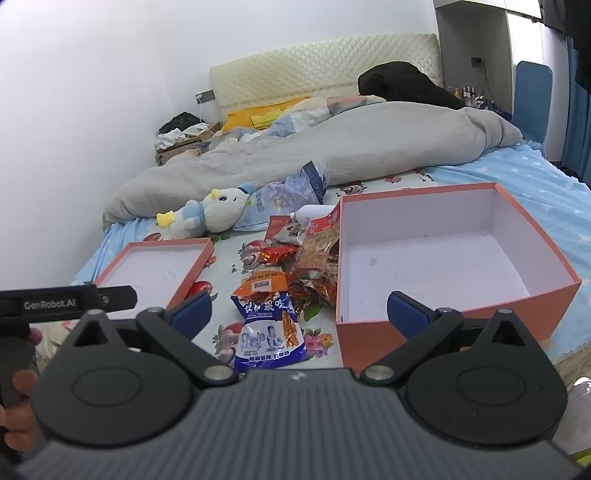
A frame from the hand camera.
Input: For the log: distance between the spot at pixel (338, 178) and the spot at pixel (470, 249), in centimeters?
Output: About 44 cm.
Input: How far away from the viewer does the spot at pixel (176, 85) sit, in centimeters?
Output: Roughly 199 cm from the viewpoint.
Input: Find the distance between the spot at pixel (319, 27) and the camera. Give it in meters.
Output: That's 1.67 m.
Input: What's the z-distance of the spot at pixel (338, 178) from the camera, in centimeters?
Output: It's 79 cm away.
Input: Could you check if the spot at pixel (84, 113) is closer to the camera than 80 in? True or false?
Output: true
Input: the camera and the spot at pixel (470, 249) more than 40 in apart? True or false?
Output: false
